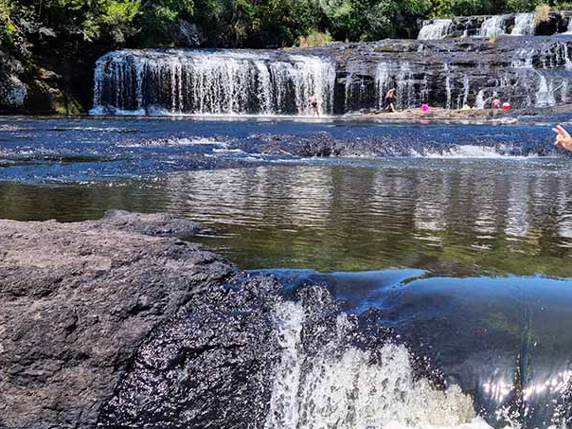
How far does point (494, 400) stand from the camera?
5.01 m

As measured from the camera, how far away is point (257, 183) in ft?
45.7

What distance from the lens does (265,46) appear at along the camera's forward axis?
4914cm

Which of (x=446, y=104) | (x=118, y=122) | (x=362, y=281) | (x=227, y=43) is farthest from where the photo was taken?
(x=227, y=43)

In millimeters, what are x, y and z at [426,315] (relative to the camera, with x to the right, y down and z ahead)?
(1087, 781, 5700)

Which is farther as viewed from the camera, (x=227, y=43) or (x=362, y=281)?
(x=227, y=43)

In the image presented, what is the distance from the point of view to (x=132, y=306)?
567cm

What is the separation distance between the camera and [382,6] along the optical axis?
5050 centimetres

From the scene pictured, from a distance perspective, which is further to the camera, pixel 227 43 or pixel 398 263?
pixel 227 43

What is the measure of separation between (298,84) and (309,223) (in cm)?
2450

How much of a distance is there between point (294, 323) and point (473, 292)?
1540mm

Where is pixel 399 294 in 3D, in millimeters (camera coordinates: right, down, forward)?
(933, 652, 6094)

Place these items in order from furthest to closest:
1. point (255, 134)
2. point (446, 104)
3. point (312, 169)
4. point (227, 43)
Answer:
1. point (227, 43)
2. point (446, 104)
3. point (255, 134)
4. point (312, 169)

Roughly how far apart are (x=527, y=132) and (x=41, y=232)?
62.3 ft

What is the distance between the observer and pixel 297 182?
14.2 m

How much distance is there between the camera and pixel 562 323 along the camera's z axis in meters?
5.42

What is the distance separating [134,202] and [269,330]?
20.1ft

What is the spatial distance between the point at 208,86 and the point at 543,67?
15.3 m

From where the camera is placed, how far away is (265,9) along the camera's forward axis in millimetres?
48855

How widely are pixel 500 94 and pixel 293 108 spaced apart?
9325 mm

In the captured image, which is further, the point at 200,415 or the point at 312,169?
the point at 312,169

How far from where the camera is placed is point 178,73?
32.8 metres

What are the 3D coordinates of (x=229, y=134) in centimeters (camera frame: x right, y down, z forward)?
(-161, -239, 2248)
